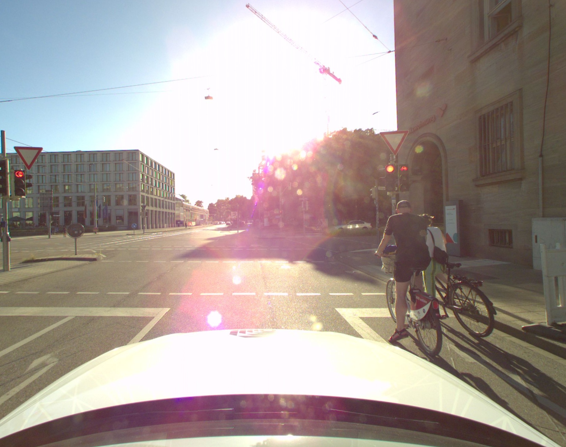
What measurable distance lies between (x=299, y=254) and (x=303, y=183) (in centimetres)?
3077

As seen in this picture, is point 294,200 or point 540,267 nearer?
point 540,267

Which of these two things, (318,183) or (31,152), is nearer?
(31,152)

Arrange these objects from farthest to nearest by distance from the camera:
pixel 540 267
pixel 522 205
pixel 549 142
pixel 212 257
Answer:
pixel 212 257, pixel 522 205, pixel 549 142, pixel 540 267

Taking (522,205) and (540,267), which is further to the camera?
(522,205)

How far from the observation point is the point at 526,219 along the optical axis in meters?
8.66

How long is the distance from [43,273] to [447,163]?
14.4m

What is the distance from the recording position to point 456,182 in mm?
11263

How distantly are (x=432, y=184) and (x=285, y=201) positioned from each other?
31.7 meters

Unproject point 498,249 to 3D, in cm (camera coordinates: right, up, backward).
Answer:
(640, -77, -955)

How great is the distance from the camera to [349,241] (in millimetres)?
20518

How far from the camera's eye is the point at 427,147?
1378 centimetres

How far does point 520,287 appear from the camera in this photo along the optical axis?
250 inches

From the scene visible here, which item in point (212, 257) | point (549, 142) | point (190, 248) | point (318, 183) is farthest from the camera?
point (318, 183)

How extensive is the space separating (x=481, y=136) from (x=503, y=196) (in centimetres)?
211

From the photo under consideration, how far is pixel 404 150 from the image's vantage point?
48.1ft

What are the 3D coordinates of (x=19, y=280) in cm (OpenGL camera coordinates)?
(-710, -152, -691)

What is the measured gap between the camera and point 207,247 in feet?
55.0

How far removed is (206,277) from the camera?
8037 millimetres

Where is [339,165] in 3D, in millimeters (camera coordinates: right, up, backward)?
(8004, 8486, -43632)

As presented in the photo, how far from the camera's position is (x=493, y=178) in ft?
31.3

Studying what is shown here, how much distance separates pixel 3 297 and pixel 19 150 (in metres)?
5.32

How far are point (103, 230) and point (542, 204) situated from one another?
247 feet
